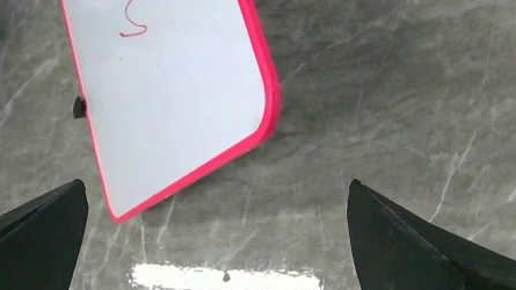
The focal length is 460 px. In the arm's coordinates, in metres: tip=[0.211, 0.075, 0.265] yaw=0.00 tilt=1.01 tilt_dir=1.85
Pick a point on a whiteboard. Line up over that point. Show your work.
Whiteboard: at (179, 81)
Where the gripper would land: (353, 180)
Error right in the image ~ -0.079 m
Error up in the image ~ 0.063 m
Image right, in the arm's axes = (cos(yaw), sin(yaw)) = (cos(0.00), sin(0.00)) = (1.000, 0.000)
Image up, in the arm's axes = (-sin(yaw), cos(yaw)) = (0.000, 1.000)
Move = error right * image right + error up * image up = -0.079 * (1.000, 0.000) + 0.063 * (0.000, 1.000) = (-0.079, 0.063) m
Goal = tip + move = (0.211, 0.075) + (-0.079, 0.063) = (0.132, 0.138) m
Length of the move = sqrt((-0.079)**2 + 0.063**2) = 0.101 m
Lined up before moving (within 0.02 m)? 0.101 >= 0.02, so no
